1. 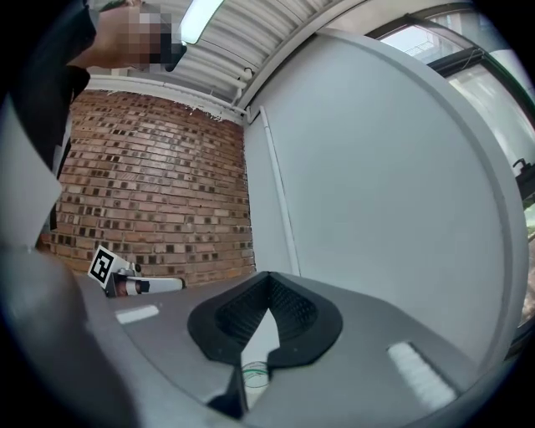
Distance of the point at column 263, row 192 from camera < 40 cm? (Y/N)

N

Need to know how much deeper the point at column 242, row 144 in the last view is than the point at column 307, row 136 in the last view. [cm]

~58.2 cm

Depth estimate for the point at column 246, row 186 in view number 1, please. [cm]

~109.2 cm

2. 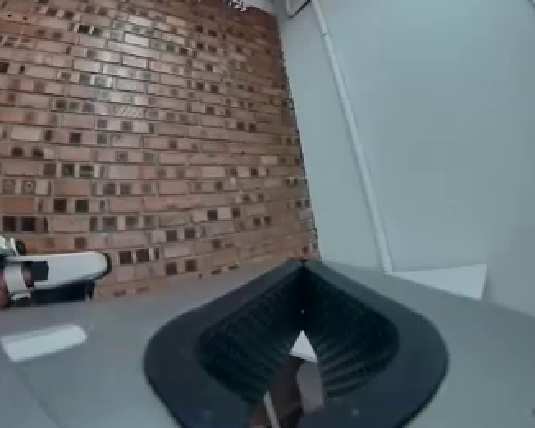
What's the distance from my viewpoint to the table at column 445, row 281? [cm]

~72.8 cm

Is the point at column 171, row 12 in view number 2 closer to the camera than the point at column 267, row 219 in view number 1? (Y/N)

N

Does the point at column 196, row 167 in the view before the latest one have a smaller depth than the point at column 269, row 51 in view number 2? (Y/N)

Y

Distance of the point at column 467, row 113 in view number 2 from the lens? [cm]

~65.1 cm

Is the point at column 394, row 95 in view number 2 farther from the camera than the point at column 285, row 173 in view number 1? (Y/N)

Y

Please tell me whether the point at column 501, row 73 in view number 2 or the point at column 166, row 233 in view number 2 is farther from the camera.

the point at column 166, row 233 in view number 2

